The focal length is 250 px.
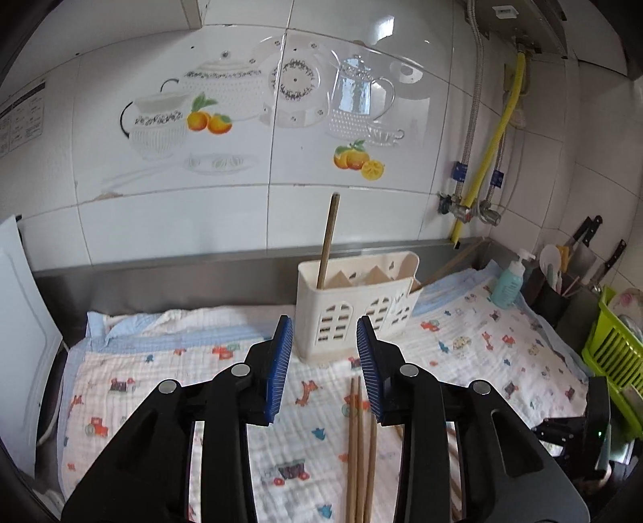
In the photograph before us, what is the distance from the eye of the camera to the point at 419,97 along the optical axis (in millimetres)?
360

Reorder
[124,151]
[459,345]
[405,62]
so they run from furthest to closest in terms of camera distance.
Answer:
[459,345] → [405,62] → [124,151]

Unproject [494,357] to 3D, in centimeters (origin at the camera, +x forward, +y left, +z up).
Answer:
(37.3, -33.1, -18.9)

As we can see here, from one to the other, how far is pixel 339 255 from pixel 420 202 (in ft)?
0.697

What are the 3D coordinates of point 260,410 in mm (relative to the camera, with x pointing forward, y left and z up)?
(64, 20, -46)

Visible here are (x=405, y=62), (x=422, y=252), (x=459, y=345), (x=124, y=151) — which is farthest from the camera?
(x=422, y=252)

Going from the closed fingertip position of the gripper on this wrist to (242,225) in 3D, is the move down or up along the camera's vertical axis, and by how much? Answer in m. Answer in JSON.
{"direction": "up", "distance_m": 0.090}

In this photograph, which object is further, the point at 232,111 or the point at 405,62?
the point at 405,62

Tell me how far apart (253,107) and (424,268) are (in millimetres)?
478

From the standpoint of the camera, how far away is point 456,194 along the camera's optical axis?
467 millimetres

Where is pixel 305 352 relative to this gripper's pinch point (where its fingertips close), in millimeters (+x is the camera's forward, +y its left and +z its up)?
(210, 27, -98)

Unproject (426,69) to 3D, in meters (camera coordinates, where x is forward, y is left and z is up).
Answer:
(0.332, -0.190, 0.357)

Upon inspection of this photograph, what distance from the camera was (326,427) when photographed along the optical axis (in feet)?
0.843

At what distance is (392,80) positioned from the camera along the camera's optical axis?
329 millimetres

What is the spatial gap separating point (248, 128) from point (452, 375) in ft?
1.627

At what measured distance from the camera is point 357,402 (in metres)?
0.293

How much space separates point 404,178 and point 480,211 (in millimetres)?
259

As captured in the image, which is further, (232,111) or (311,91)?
(311,91)

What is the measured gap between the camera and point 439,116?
39.3 cm

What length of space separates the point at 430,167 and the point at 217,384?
20.01 inches

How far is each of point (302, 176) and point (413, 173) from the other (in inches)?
8.75

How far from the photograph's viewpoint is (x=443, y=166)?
1.502 feet

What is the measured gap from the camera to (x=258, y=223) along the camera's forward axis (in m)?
0.380

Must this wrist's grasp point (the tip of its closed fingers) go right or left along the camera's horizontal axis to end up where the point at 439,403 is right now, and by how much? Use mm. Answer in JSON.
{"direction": "right", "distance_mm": 34}

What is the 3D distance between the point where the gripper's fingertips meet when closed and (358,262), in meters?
0.235

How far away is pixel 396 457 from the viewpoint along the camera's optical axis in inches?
8.73

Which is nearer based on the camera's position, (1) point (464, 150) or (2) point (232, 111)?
(2) point (232, 111)
